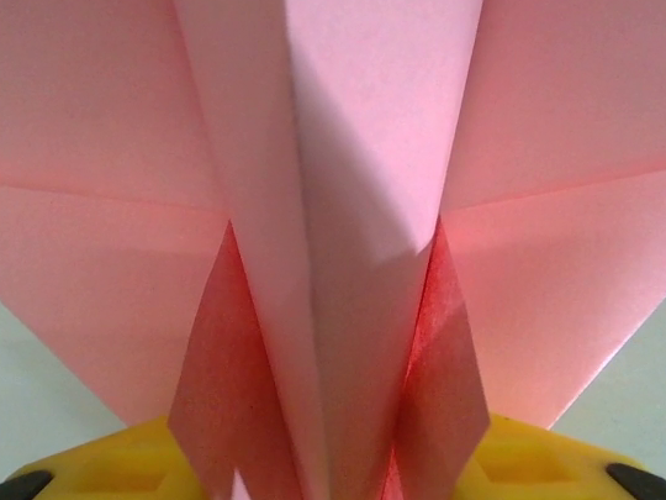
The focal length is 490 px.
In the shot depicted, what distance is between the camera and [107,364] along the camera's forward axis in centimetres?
8.7

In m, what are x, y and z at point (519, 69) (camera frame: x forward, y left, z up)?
(0.073, -0.028, 0.027)

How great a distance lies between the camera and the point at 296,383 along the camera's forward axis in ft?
0.247

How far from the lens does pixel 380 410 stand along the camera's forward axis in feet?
0.265

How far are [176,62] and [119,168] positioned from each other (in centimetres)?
2.1

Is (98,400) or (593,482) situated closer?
(593,482)

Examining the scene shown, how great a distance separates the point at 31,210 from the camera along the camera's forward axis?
0.083m

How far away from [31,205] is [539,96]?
0.087m

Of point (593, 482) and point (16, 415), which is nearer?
point (593, 482)

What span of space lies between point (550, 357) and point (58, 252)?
0.087 metres

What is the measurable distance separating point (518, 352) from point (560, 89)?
42mm

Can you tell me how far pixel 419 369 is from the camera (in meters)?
0.080

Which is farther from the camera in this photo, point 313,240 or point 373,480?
point 373,480

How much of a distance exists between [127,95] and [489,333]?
0.071 meters

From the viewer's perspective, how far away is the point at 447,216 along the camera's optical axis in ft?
0.263

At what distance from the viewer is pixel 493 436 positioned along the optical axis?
2.86 inches

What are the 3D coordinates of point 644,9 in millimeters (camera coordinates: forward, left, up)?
(69, -45, 34)

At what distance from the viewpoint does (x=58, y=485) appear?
6.1 cm

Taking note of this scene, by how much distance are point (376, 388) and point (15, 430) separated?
7.8cm

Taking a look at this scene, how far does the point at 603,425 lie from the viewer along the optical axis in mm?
94

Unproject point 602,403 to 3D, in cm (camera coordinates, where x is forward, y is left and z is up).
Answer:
(9.3, -5.1, -2.9)
